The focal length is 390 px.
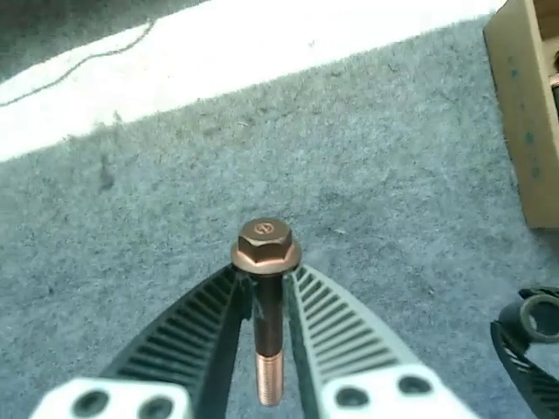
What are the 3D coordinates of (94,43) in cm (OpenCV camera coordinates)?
(-14.5, -13.0, 31.0)

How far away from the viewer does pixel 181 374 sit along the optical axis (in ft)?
0.274

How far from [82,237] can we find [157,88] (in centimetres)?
12.7

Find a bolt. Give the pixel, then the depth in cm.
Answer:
[269,326], 12.3 cm

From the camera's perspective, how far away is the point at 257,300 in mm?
119

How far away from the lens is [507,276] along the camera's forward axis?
27.3cm

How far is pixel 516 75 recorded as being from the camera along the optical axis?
0.850ft

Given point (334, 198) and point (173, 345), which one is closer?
point (173, 345)

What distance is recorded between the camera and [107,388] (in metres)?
0.074

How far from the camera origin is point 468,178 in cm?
27.9

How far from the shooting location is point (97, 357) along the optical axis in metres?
0.293

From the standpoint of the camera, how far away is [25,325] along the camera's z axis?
300mm

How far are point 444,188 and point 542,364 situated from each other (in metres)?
0.137

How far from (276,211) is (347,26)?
0.483ft

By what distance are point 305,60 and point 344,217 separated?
0.397 feet

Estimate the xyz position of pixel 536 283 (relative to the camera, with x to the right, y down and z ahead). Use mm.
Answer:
(177, 51, 271)

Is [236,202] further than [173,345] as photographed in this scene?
Yes
